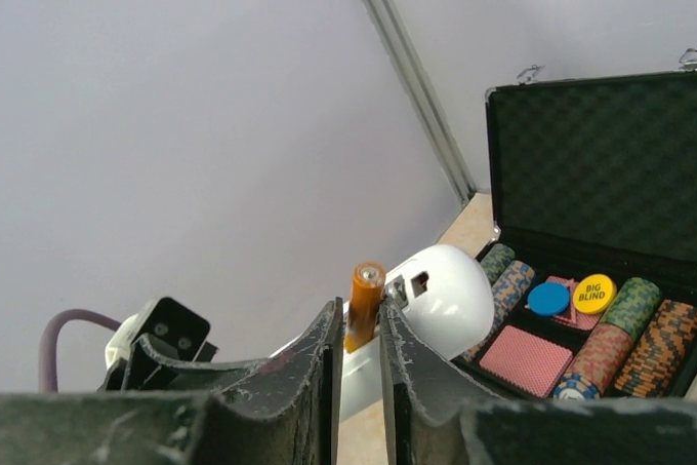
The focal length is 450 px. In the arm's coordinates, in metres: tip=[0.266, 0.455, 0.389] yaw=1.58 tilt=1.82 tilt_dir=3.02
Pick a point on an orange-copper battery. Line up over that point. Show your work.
Orange-copper battery: at (369, 274)
Where the gripper would land: (367, 318)
Error right in the picture ≈ 0.011 m
Error up in the picture ≈ -0.005 m, after correcting for the viewing angle (in raw pixels, the point is above the landing spot)
Picture right, in the arm's axes = (cos(yaw), sin(yaw)) = (cos(1.58), sin(1.58)) = (-0.009, 1.000)
Picture up, in the arm's axes = (-sin(yaw), cos(yaw)) = (-1.000, -0.009)
Move = error right × picture right + error up × picture up = 0.011 × (-0.009, 1.000) + (-0.005) × (-1.000, -0.009) = (0.005, 0.011) m
Target = tip + move = (0.266, 0.455) + (0.005, 0.011) = (0.271, 0.466) m
Distance to move = √(0.005² + 0.011²) = 0.012 m
Lined up before moving (within 0.02 m)? 0.012 < 0.02, so yes
